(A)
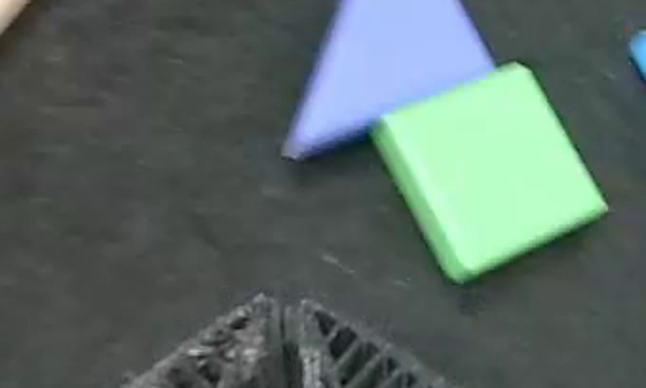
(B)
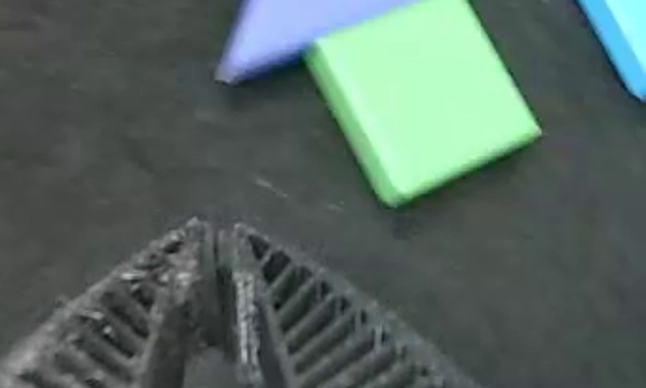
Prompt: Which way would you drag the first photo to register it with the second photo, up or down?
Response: up

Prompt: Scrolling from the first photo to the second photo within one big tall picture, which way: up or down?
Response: down

